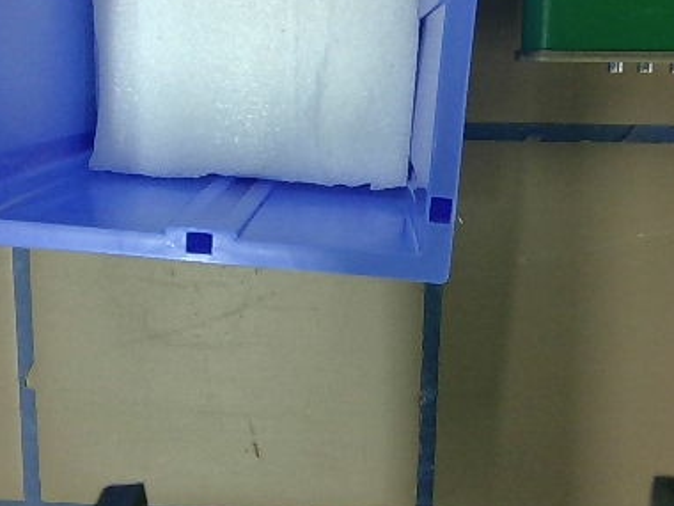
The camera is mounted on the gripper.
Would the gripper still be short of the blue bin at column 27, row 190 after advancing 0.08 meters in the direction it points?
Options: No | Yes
Yes
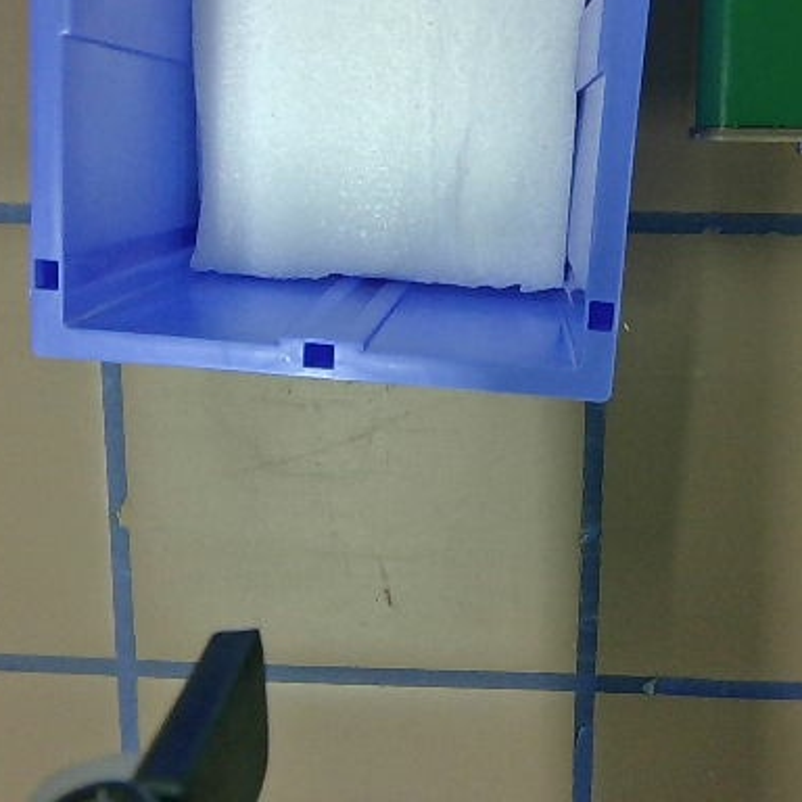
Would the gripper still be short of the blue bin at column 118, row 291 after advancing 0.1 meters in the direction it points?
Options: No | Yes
Yes
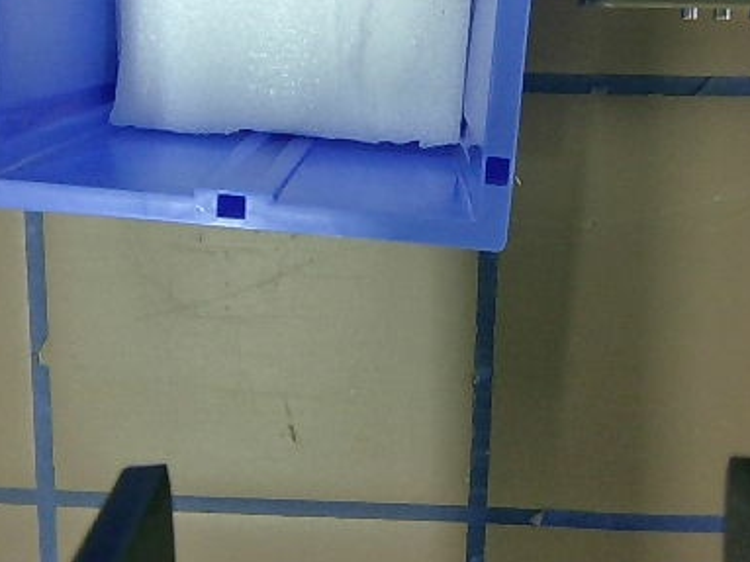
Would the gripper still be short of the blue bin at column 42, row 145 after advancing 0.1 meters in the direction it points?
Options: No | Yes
Yes
